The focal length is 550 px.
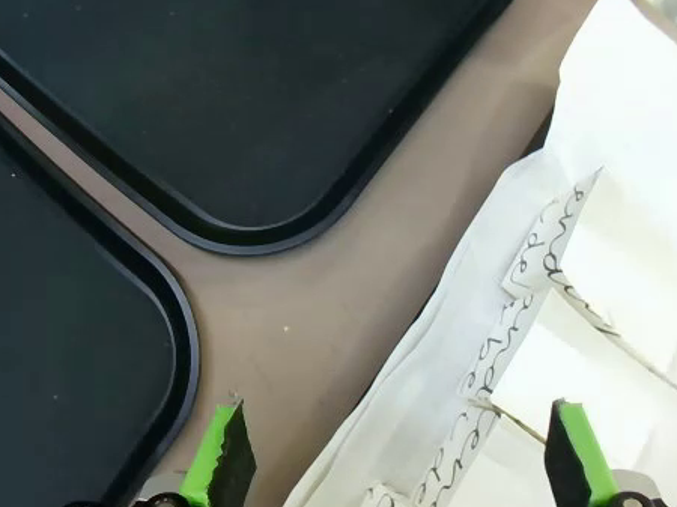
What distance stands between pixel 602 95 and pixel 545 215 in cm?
7.9

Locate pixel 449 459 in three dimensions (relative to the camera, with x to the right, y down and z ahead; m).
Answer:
(0.043, 0.081, 0.201)

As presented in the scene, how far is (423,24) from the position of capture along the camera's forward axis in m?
0.29

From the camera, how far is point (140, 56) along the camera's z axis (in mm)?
275

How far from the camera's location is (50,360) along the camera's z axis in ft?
0.80

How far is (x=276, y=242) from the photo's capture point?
0.851ft

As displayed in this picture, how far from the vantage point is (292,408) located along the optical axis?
9.75 inches

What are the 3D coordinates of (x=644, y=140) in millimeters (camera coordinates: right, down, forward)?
(159, -60, 249)

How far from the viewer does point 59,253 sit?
10.00 inches

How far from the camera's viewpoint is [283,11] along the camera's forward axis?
0.931 feet

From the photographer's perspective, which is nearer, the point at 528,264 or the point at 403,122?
the point at 528,264

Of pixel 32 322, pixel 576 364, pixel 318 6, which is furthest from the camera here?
pixel 318 6

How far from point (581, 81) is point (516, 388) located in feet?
0.51

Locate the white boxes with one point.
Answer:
(587,394)

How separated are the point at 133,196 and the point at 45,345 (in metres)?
0.09

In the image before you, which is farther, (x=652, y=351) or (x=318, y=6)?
(x=318, y=6)

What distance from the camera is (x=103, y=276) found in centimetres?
25.3

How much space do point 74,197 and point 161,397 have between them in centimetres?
11.1
